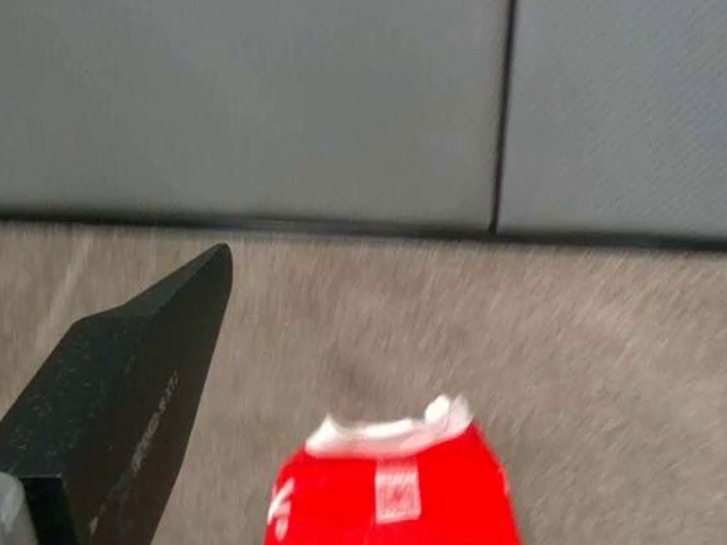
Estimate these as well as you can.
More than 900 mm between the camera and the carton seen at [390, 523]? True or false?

false

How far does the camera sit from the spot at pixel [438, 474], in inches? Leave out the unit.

16.3

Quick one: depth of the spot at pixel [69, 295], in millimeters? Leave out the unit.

560

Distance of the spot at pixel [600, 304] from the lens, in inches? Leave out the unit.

21.2

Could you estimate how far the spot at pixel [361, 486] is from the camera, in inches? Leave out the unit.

16.3

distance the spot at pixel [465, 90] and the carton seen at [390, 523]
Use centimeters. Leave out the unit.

26.3

